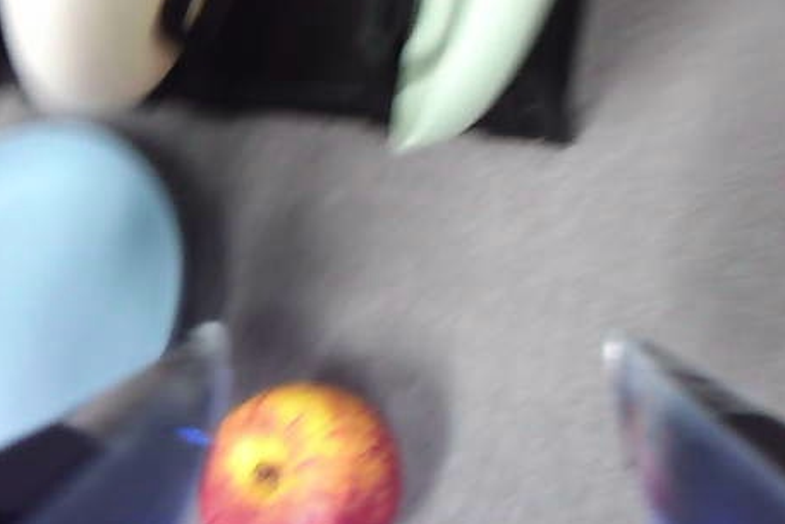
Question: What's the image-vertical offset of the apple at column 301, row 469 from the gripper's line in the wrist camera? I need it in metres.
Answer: down: 0.112

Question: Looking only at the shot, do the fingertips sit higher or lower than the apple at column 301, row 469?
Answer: higher

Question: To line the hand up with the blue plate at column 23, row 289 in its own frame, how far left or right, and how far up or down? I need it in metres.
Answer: left: 0.207 and down: 0.117

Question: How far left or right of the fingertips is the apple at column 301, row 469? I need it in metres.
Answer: left: 0.041

